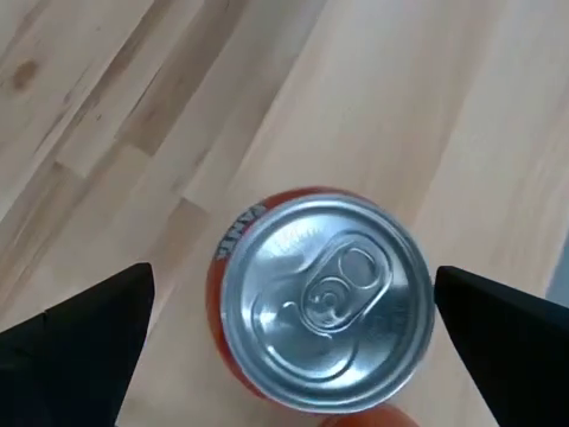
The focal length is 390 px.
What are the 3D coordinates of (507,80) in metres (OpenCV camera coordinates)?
(0.143, -0.085, 0.250)

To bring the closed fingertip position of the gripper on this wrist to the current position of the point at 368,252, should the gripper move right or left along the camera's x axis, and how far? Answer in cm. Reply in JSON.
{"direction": "right", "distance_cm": 1.8}

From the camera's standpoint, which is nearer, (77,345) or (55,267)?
(77,345)

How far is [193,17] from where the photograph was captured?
0.394 metres

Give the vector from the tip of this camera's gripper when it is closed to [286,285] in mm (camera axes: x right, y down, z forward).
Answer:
(-6, 2, 1)

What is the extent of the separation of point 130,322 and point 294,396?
0.050 meters

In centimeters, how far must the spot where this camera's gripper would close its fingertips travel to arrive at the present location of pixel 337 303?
1.2

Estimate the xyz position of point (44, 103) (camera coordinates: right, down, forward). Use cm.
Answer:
(-23.5, -10.7, 36.4)

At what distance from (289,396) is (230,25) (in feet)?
1.261

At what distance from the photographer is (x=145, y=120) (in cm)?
37.3

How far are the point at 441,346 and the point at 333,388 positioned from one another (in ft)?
0.444

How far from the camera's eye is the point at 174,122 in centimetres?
37.5

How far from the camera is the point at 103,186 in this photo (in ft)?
1.178

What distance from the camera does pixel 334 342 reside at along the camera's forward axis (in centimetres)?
11.2

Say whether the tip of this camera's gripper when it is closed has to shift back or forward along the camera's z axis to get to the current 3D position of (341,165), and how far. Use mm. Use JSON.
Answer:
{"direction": "forward", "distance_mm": 121}

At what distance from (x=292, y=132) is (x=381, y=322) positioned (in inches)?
5.68

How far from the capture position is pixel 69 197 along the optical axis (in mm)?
354

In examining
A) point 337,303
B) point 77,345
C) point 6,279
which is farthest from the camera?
point 6,279

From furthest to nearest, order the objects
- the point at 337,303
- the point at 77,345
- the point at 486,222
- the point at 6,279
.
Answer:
the point at 6,279 → the point at 486,222 → the point at 337,303 → the point at 77,345

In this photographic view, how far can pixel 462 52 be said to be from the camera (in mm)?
250

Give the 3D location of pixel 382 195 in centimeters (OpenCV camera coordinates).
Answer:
(5.8, -1.1, 23.0)

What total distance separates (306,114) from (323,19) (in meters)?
0.065

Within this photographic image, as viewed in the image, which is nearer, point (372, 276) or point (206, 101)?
point (372, 276)

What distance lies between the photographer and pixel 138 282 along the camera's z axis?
92 millimetres

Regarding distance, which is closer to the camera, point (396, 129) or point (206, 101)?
point (396, 129)

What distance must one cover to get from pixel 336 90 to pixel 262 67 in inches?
7.13

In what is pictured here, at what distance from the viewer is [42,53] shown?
371 millimetres
